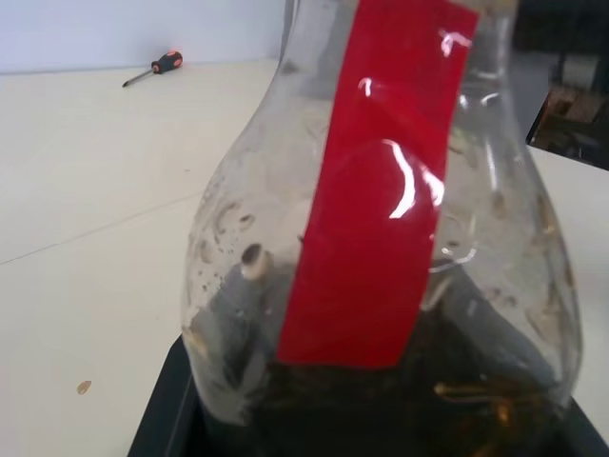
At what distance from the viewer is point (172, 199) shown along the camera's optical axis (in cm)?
31.0

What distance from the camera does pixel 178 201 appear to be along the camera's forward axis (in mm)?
308

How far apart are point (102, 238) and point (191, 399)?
231mm

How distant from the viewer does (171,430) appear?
0.063 meters

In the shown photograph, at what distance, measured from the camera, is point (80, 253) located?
24.2 centimetres

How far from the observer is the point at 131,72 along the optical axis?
22.48 inches

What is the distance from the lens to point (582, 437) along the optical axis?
7.1 centimetres

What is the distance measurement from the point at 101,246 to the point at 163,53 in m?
0.464

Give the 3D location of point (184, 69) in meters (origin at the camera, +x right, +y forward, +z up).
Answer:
(-0.206, 0.637, 0.279)

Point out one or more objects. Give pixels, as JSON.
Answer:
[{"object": "red strip", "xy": [381, 182]}, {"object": "dark drink", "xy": [381, 409]}]

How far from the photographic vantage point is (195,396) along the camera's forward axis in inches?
2.43

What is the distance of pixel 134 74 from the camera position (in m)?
0.565

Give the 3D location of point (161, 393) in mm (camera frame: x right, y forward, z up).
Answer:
(-25, 66, -29)
